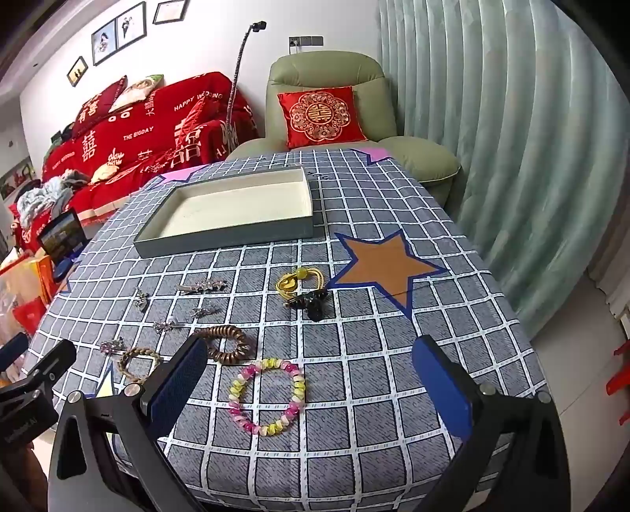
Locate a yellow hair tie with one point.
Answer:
[300, 281]

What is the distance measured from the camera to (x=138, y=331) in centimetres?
23.6

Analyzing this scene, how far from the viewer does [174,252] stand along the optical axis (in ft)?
1.098

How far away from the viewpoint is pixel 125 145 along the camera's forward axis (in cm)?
132.8

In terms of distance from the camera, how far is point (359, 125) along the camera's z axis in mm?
1108

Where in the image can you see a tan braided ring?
(140, 360)

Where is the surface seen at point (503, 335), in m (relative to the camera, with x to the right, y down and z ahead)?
(0.219, 0.074, 0.200)

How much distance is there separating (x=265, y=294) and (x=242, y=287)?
1.28 inches

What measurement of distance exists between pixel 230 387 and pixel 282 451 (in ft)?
0.247

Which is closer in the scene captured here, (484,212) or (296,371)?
(296,371)

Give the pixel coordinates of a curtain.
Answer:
[512,138]

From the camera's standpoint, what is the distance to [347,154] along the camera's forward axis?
0.634 metres

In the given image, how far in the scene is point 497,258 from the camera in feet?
2.180

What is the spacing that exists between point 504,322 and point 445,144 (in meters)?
1.071

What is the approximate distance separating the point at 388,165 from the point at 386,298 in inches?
17.18

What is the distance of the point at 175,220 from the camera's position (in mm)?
410

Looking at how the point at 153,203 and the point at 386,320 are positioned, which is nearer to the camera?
the point at 386,320

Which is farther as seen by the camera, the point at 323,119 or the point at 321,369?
the point at 323,119

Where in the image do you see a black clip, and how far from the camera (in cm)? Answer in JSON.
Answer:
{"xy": [311, 303], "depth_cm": 24.3}

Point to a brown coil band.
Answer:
[227, 342]

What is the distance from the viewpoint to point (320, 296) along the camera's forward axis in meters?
0.257

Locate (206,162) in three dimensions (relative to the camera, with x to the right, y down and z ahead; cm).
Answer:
(-48.3, -50.9, 99.7)
